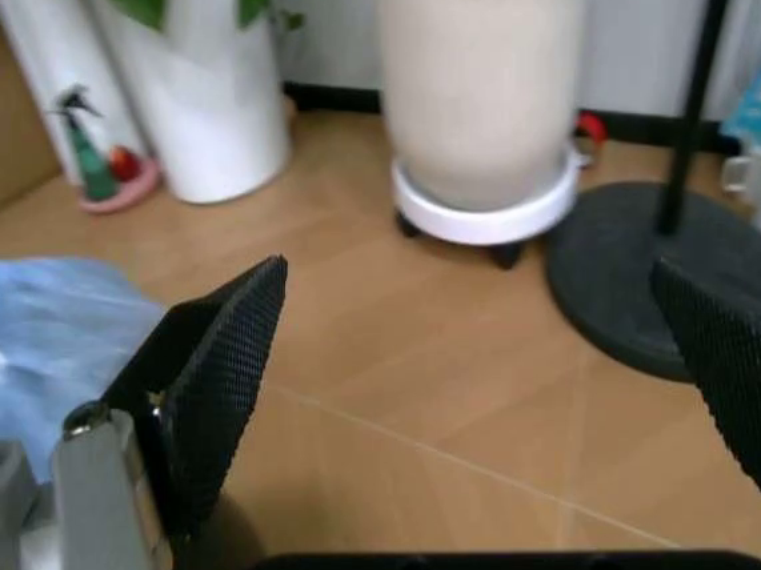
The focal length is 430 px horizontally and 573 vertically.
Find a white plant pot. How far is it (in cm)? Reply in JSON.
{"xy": [481, 16], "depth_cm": 65.3}
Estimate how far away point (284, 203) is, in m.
1.14
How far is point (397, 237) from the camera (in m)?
0.99
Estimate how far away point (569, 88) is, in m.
0.76
